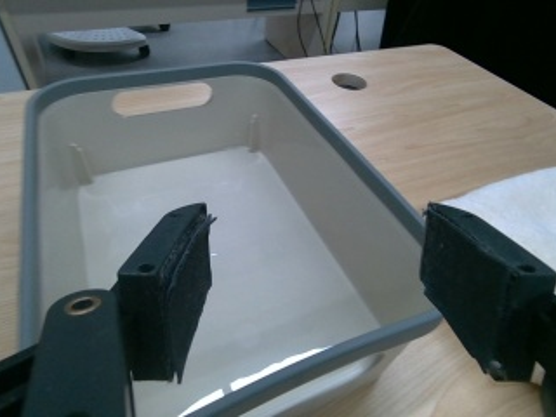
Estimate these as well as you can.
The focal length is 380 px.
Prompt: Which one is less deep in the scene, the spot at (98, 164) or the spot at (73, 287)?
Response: the spot at (73, 287)

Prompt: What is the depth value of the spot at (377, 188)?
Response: ~23.2 cm

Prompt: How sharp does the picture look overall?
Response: Slightly soft and grainy

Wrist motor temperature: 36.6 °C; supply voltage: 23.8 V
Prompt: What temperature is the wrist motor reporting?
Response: 36.6 °C

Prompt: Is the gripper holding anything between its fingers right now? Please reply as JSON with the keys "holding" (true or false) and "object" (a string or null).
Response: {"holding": false, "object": null}

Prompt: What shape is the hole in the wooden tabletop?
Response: Round

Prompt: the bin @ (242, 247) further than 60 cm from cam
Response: no

